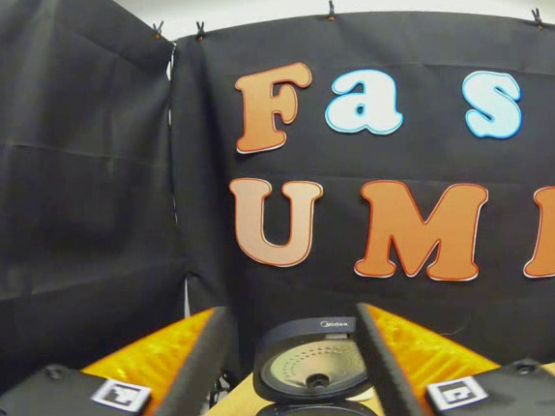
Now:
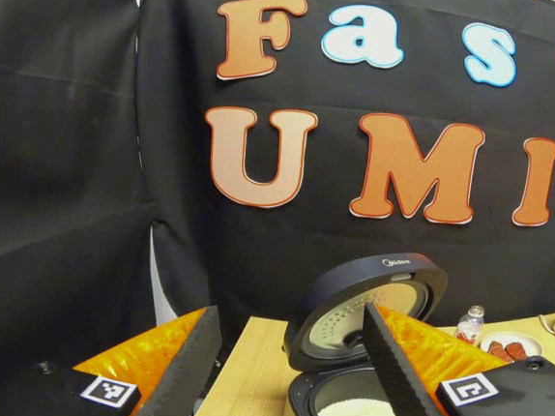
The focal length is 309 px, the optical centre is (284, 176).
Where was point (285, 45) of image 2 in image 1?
[293, 119]
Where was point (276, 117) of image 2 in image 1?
[287, 188]
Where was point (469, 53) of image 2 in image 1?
[470, 107]
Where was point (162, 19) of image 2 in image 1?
[190, 92]
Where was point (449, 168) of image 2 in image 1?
[450, 229]
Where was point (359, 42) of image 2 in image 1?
[360, 109]
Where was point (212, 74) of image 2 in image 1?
[233, 147]
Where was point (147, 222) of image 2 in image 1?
[182, 273]
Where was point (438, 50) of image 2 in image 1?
[438, 108]
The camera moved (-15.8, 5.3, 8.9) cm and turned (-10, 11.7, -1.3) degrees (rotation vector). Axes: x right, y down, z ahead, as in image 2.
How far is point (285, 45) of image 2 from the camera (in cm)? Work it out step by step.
Match in image 1: (293, 119)
Lens distortion: too large to triangulate
Depth ≈ 83.6 cm
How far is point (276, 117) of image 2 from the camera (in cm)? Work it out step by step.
Match in image 1: (287, 188)
Lens distortion: too large to triangulate
Depth ≈ 84.6 cm
